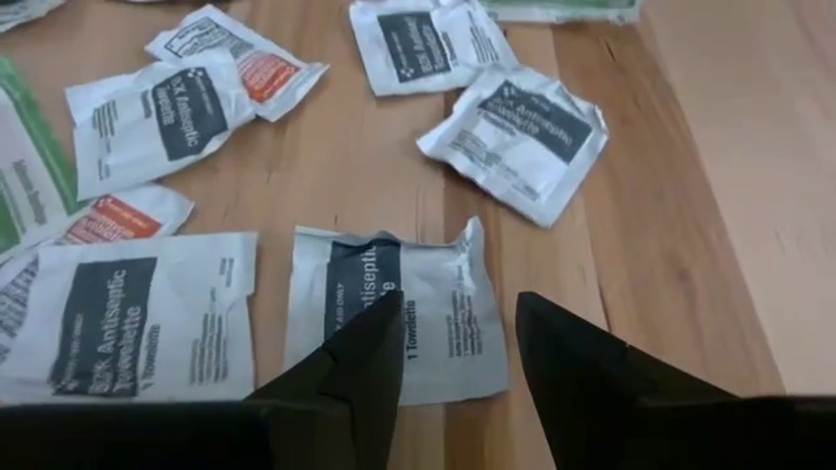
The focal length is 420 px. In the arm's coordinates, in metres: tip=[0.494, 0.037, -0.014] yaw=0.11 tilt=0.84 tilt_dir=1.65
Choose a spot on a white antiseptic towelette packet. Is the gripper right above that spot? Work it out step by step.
White antiseptic towelette packet: pixel (438, 320)
Going straight down, the gripper lands at: (462, 311)
Offset right in the picture ≈ -0.007 m
Offset up in the picture ≈ -0.003 m
Picture right, in the arm's axes = (cos(yaw), sin(yaw)) = (cos(0.11), sin(0.11)) = (0.994, 0.110)
Picture up, in the arm's axes = (-sin(yaw), cos(yaw)) = (-0.110, 0.994)
Move = offset right × picture right + offset up × picture up = -0.007 × (0.994, 0.110) + (-0.003) × (-0.110, 0.994) = (-0.007, -0.004) m
New position = tip + move = (0.494, 0.037) + (-0.007, -0.004) = (0.487, 0.033) m
Length of the move = √((-0.007)² + (-0.004)²) = 0.008 m
Lined up (within 0.02 m)? 0.008 < 0.02, so yes
